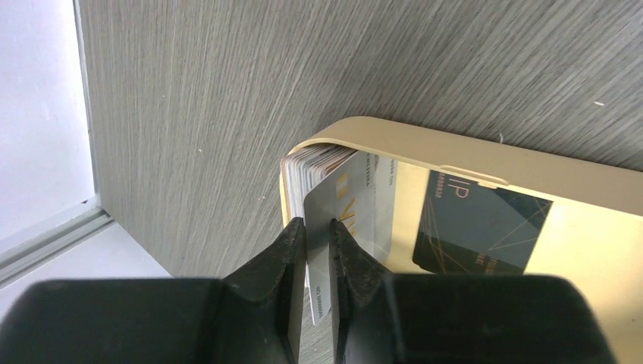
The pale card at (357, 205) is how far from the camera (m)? Roughly 0.167 m
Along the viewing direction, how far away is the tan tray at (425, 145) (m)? Roughly 0.150 m
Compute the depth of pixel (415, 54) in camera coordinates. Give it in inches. Roughly 6.1 in
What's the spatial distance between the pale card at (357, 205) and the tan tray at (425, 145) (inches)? Roughly 1.7 in
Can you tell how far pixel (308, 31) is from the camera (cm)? Roughly 17.8 cm
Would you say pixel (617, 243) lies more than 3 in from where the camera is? Yes
